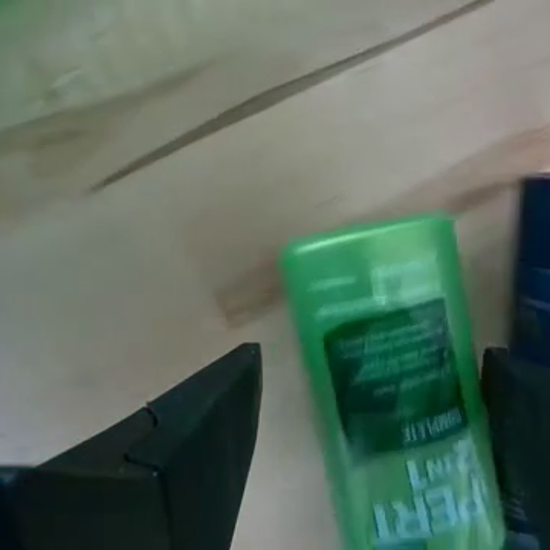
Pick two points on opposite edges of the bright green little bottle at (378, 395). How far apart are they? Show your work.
True size ≈ 3.5 cm
Edge pixels: (316, 406), (478, 379)
Size in the image = sqrt((478 - 316)^2 + (406 - 379)^2) = 164 px
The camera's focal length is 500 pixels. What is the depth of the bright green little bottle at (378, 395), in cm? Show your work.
Depth = focal length * true size / size in the image = 500 * 3.5 / 164 = 10.7 cm
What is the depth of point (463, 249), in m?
0.127
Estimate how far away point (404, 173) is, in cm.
12.4
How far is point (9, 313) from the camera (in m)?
0.115
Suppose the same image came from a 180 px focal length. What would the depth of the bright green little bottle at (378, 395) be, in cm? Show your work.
Depth = focal length * true size / size in the image = 180 * 3.5 / 164 = 3.8 cm
